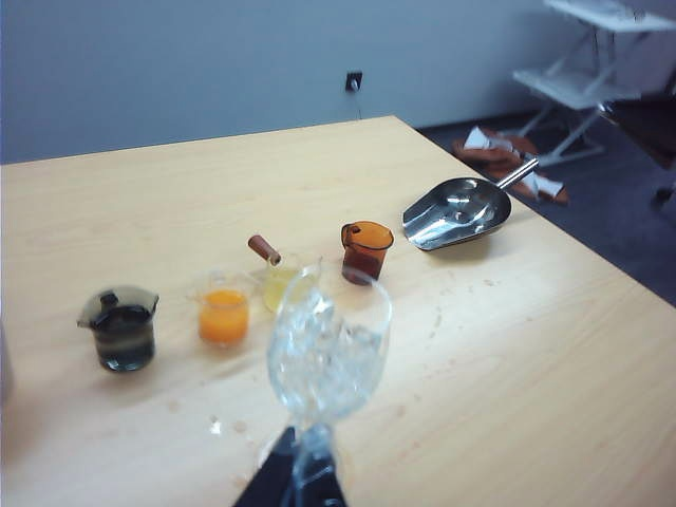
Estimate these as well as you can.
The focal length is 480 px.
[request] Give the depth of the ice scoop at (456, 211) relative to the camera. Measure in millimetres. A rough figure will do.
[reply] 722
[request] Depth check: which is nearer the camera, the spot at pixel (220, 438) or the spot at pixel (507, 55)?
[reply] spot at pixel (220, 438)
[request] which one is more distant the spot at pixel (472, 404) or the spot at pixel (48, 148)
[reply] spot at pixel (48, 148)
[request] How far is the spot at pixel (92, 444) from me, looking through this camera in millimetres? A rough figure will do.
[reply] 391
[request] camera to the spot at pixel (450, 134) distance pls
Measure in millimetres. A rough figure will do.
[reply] 2917
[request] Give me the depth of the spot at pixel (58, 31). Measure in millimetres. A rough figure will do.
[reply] 1456
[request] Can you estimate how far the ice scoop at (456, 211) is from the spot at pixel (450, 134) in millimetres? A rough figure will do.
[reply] 2340
